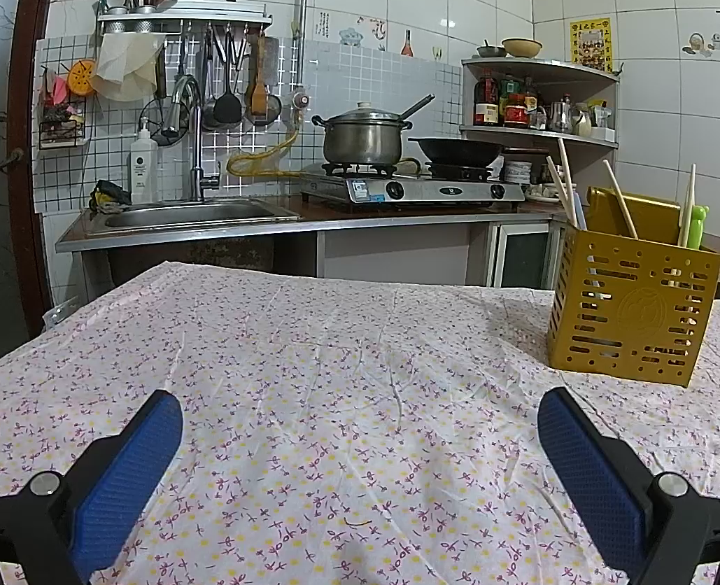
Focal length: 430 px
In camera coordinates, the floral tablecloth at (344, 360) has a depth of 366 millimeters.
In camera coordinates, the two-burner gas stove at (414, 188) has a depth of 1214 millimeters.
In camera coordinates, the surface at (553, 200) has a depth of 1772 millimeters.
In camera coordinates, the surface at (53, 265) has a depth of 1199 millimeters.
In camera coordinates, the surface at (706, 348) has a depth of 391 millimeters.
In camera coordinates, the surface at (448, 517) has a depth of 203 millimeters.
